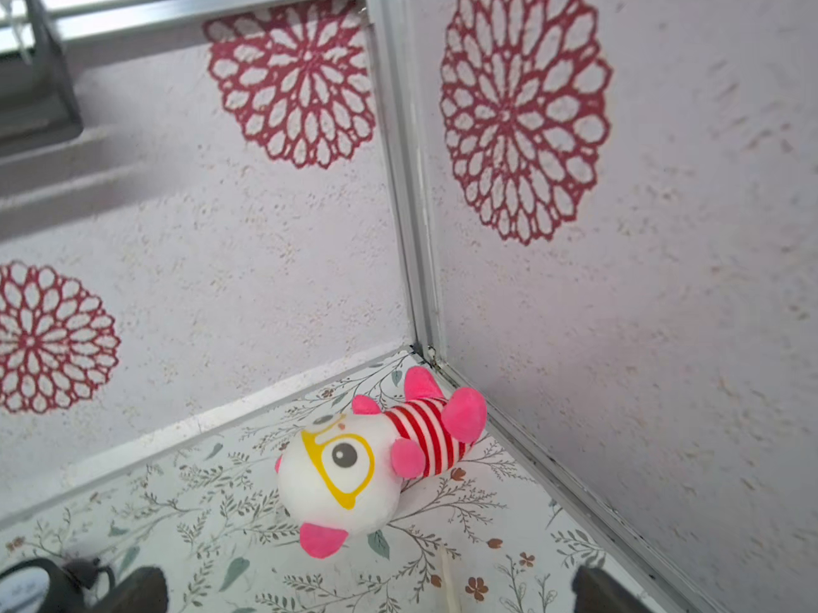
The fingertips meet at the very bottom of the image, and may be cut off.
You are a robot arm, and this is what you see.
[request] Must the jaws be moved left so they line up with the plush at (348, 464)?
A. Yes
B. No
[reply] A
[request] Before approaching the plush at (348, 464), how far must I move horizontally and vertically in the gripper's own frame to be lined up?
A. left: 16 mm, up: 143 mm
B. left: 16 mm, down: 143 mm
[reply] B
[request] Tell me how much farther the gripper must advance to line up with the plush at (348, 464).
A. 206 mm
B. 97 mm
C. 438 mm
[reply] A
